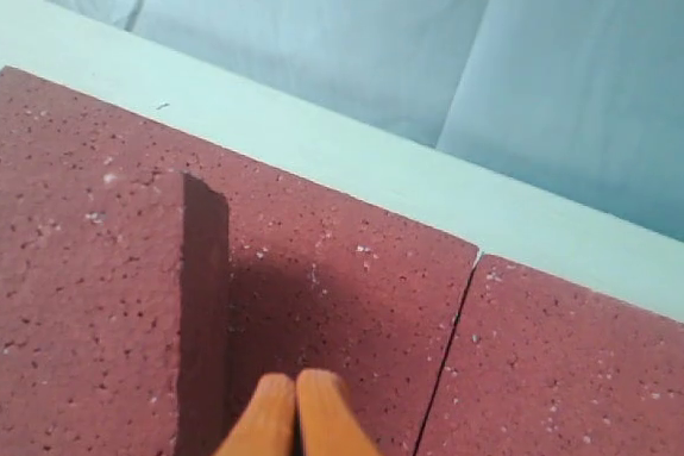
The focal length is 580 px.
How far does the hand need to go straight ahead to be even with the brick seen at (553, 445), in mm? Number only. 71
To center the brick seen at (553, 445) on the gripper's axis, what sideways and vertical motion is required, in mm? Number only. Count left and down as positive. [-90, 62]
